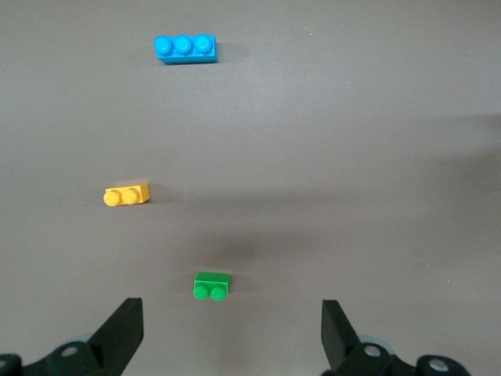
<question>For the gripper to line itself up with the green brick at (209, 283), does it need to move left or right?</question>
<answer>left</answer>
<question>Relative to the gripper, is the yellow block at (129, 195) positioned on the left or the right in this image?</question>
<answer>left</answer>
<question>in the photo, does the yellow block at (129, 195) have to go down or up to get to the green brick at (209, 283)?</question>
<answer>down</answer>
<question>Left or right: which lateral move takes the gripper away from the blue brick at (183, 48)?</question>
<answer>right</answer>
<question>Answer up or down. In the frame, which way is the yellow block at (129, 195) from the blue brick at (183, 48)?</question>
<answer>down</answer>
